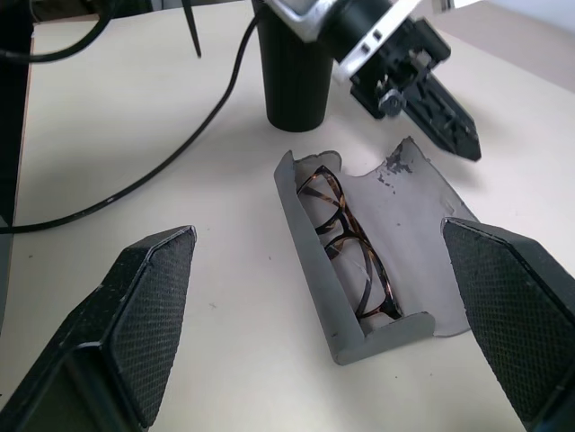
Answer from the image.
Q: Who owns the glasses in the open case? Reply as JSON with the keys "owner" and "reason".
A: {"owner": null, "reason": "The photo doesn't show who the glasses belong to, so I can't tell."}
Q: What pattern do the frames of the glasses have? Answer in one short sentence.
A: The frames have a mottled brown and black tortoiseshell pattern.
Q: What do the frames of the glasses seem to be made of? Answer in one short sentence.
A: They seem to be made of plastic.
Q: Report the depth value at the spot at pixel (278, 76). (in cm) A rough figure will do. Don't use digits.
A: thirty-one centimetres
